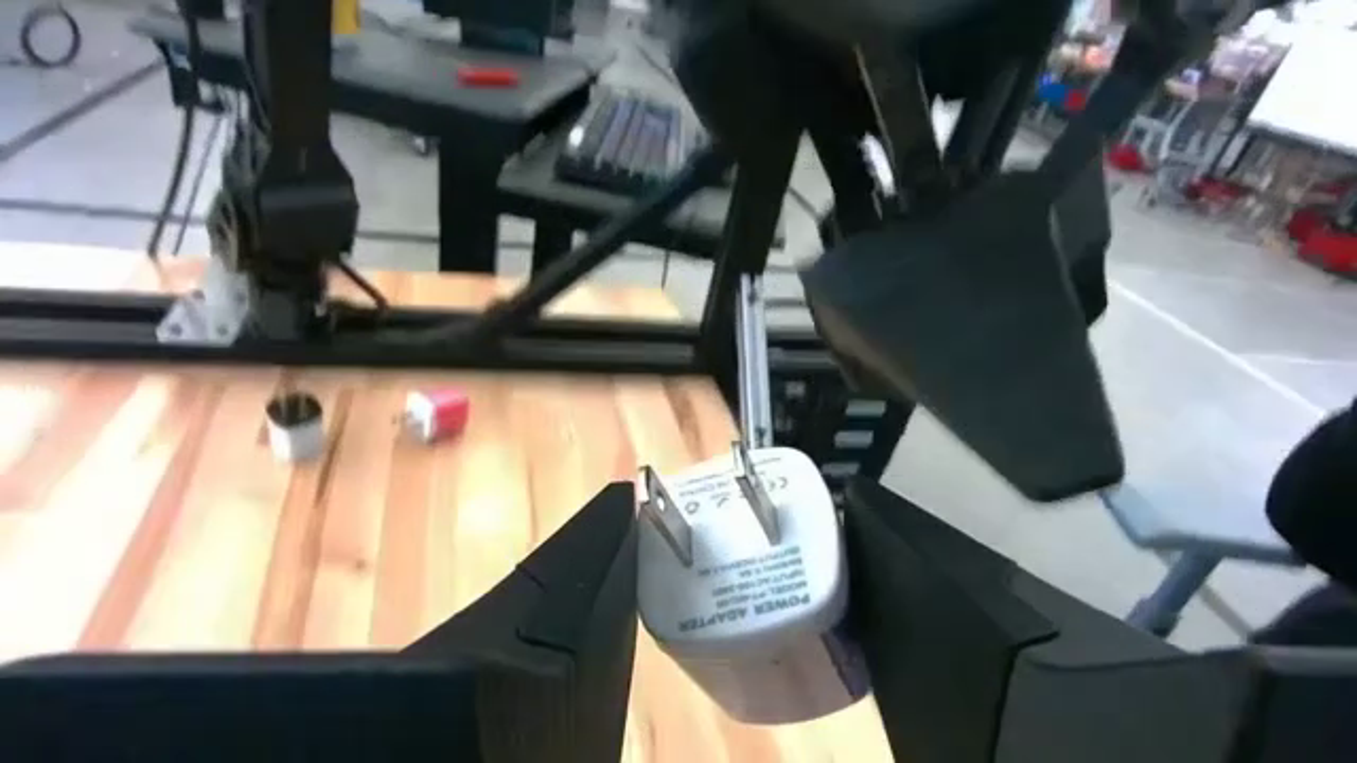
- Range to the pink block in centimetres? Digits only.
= 48.9
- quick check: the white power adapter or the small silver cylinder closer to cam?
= white power adapter
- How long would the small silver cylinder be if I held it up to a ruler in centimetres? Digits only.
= 4.8
